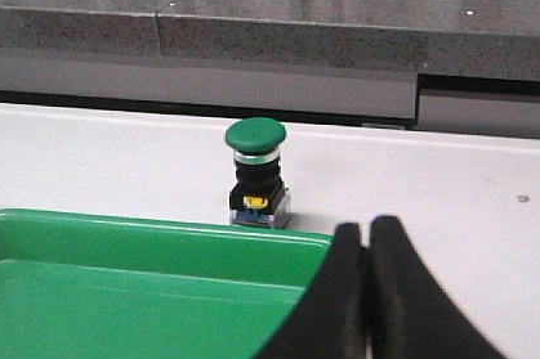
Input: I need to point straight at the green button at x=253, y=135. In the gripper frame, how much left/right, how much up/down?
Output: Left 0.072m, down 0.091m.
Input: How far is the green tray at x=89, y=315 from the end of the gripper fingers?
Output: Approx. 0.299m.
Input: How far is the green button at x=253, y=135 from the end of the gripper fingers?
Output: Approx. 0.285m.
